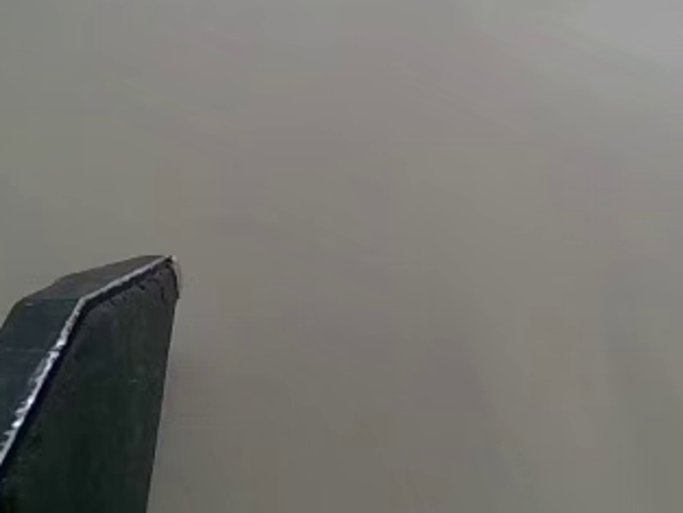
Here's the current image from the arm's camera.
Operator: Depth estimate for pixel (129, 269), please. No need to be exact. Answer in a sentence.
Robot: The camera is separated from pixel (129, 269) by 90 millimeters.
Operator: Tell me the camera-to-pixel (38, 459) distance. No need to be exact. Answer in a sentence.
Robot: The camera is separated from pixel (38, 459) by 63 millimeters.
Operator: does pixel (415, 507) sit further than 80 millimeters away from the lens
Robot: Yep.
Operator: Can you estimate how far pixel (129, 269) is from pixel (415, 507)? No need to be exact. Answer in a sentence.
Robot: Pixel (129, 269) lies at a distance from pixel (415, 507) of about 50 millimeters.
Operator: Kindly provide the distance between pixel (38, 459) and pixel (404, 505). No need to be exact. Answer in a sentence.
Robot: Measured in 3D, the distance from pixel (38, 459) to pixel (404, 505) is 60 millimeters.
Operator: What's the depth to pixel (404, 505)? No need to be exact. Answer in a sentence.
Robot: Pixel (404, 505) has a depth from the camera of 112 millimeters.
